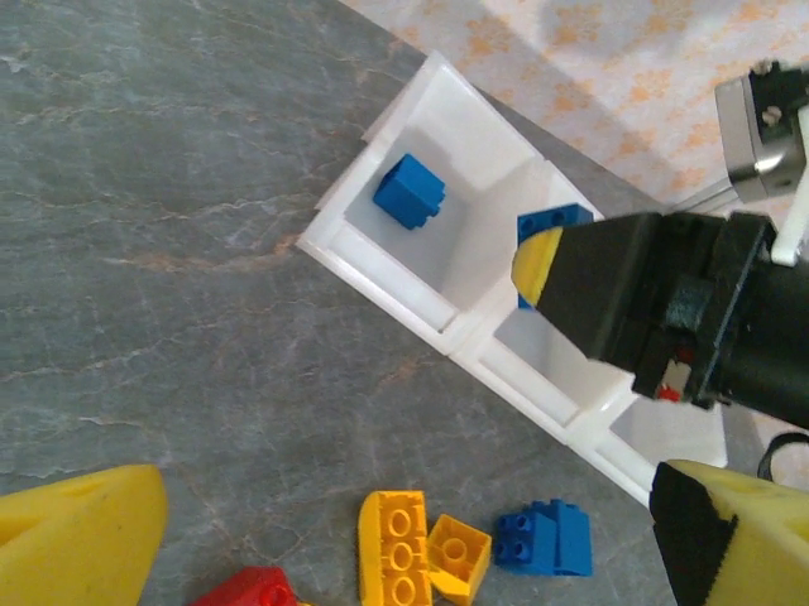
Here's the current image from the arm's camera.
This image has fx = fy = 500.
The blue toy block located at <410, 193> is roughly 0.045 meters across.
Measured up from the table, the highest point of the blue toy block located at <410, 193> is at 0.035 meters.
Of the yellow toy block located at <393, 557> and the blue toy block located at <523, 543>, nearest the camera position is the yellow toy block.
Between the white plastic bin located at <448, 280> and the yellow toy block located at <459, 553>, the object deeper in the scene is the white plastic bin.
